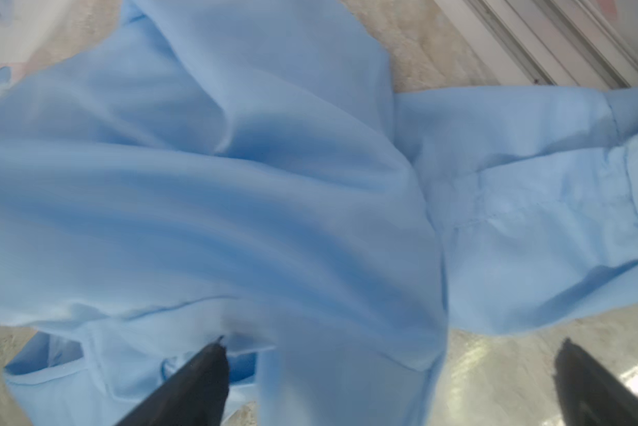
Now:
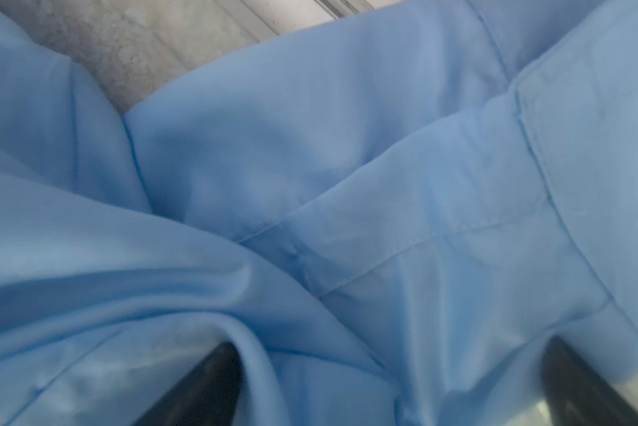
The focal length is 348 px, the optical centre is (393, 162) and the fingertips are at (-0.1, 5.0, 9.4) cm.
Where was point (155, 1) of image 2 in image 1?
[426, 30]
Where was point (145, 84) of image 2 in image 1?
[405, 68]
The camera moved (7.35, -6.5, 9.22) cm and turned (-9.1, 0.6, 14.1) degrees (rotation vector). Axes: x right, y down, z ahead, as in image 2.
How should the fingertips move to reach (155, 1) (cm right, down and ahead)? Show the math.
Match in image 1: (426, 30)
Lens distortion: small
Corrected for the turn = (426, 30) rotated by (9.1, -0.6, -14.1) degrees = (382, -41)
Shift in x = 382 − 155 = 227 px
Pixels from centre = 382 − 393 = -11 px
Depth = (focal length × move right − pixels from centre × move ahead) / shift = (348 × 7.35 − (-11) × 9.22) / 227 = (2557.8 − (-101.42)) / 227 = 2659.22 / 227 = 11.7 cm
Right of the camera ≈ -8.0 cm
Down from the camera ≈ -5.1 cm
Offset = (right, down, depth) − fingertips = (-8.0, -5.1, 11.7) − (-0.1, 5.0, 9.4) = (-7.9, -10.1, 2.3) cm
Between the fingers? no
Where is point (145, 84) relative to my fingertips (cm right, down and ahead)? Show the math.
Match in image 1: (405, 68)
Lens distortion: small
Corrected for the turn = (405, 68) rotated by (9.1, -0.6, -14.1) degrees = (370, 6)
Shift in x = 370 − 145 = 225 px
Pixels from centre = 370 − 393 = -23 px
Depth = (focal length × move right − pixels from centre × move ahead) / shift = (348 × 7.35 − (-23) × 9.22) / 225 = (2557.8 − (-212.06)) / 225 = 2769.86 / 225 = 12.3 cm
Right of the camera ≈ -8.7 cm
Down from the camera ≈ -2.6 cm
Offset = (right, down, depth) − fingertips = (-8.7, -2.6, 12.3) − (-0.1, 5.0, 9.4) = (-8.6, -7.6, 2.9) cm
Between the fingers? no
